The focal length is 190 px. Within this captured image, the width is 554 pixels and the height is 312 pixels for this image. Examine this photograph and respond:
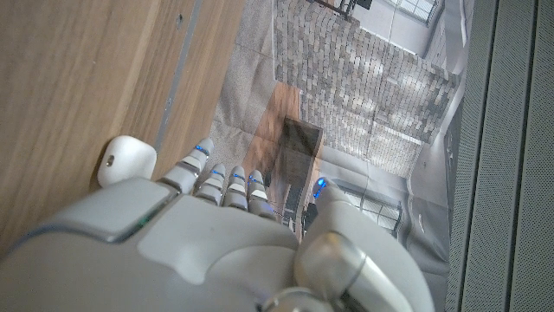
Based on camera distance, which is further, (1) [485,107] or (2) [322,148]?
(1) [485,107]

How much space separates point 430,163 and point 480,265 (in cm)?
96.2

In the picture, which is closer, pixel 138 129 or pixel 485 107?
pixel 138 129

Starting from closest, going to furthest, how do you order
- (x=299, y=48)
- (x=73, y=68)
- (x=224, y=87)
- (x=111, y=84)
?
(x=73, y=68)
(x=111, y=84)
(x=224, y=87)
(x=299, y=48)

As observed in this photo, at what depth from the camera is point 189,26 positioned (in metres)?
0.250

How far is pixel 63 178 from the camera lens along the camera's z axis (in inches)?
5.00

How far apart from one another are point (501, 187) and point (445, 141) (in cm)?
86.2

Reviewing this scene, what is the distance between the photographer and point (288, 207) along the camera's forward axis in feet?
1.799

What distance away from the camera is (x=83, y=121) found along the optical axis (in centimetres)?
13.1

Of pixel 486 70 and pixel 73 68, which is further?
pixel 486 70

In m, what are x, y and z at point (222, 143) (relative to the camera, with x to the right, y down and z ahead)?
(-0.139, -0.044, 0.528)

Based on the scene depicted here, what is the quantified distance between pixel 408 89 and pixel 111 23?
0.794 m

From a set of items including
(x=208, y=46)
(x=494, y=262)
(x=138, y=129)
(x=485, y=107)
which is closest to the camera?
(x=138, y=129)

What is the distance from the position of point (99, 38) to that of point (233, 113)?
414 mm

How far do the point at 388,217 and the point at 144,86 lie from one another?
67.5 centimetres

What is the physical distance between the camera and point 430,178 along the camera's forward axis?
0.643 m

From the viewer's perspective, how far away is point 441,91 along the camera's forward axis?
2.255 ft

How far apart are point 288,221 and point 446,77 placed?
2.450 ft

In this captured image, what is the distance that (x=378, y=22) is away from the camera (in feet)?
2.198

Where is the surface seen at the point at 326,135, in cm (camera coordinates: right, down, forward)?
(16.1, -6.9, 57.7)

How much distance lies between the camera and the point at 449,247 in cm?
63.5

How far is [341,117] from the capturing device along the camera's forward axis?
602mm

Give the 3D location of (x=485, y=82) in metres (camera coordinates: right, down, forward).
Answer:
(1.448, -0.491, 1.312)
